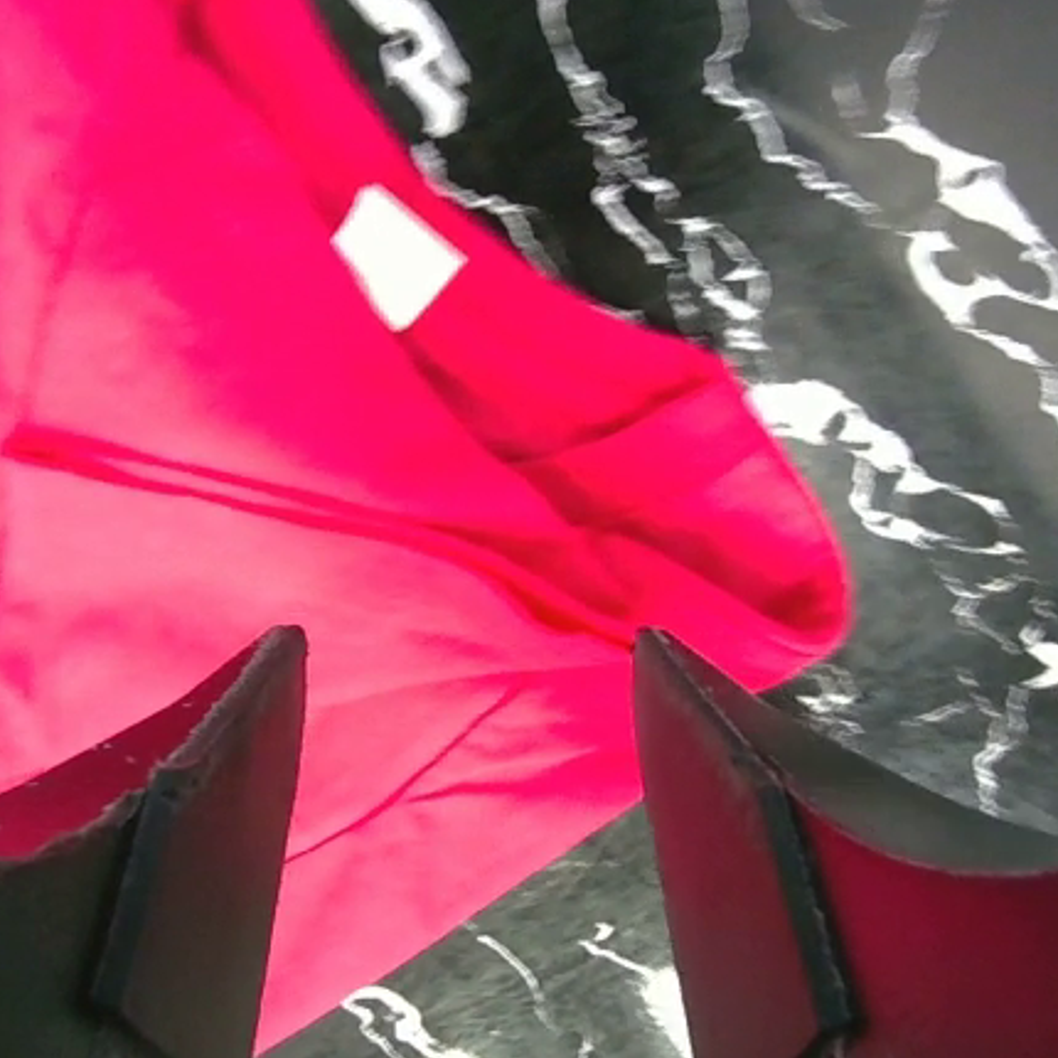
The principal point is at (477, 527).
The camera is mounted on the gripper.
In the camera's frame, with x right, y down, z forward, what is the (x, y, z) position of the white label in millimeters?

(-17, -60, 221)

